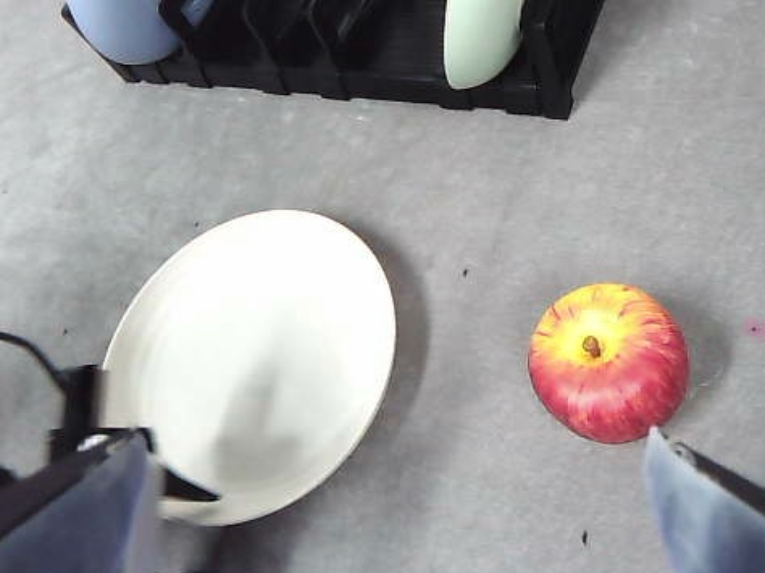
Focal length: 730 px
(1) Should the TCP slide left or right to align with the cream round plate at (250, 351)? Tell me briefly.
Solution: Left, judging by the image.
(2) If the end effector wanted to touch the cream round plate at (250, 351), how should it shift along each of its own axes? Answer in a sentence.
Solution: It's 103 mm to the left, 122 mm down and 309 mm forward in the gripper's frame.
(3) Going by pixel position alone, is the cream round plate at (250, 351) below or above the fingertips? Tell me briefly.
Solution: In the picture, the cream round plate at (250, 351) is above the fingertips.
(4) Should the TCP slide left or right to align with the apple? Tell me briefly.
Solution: Right, judging by the image.
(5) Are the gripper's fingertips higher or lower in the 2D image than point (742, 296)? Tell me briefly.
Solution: The gripper's fingertips are lower in the 2D image.
